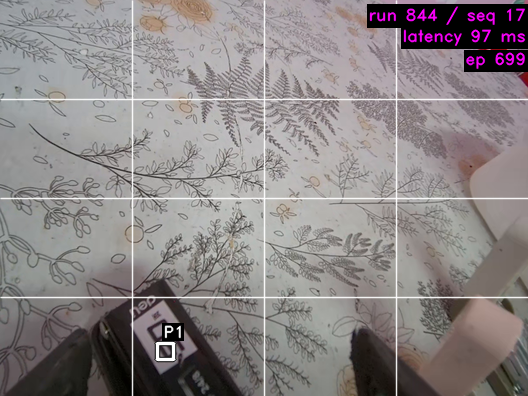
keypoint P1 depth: 0.09 m
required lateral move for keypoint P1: Left
